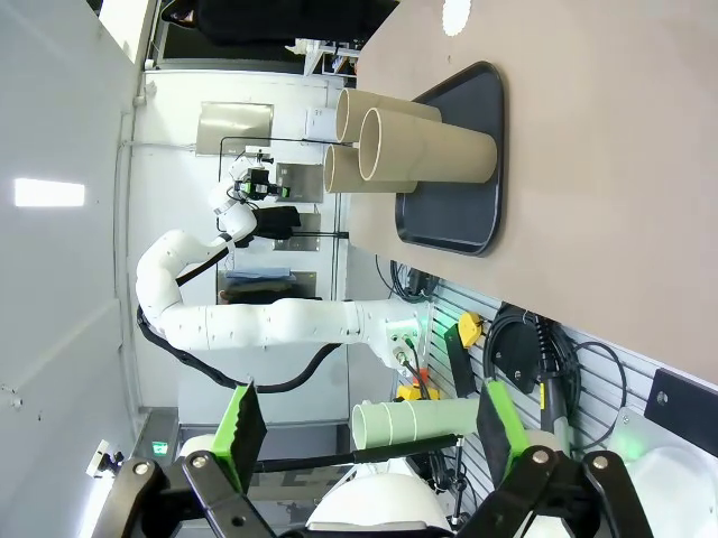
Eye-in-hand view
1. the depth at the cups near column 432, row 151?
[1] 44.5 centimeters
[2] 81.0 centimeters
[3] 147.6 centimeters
[1] 44.5 centimeters
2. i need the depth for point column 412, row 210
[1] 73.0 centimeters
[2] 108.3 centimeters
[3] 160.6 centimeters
[1] 73.0 centimeters
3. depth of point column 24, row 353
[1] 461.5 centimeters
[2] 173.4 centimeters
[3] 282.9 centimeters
[2] 173.4 centimeters
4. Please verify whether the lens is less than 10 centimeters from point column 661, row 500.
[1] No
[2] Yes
[1] No
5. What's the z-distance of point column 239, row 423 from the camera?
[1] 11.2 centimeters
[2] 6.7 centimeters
[1] 11.2 centimeters
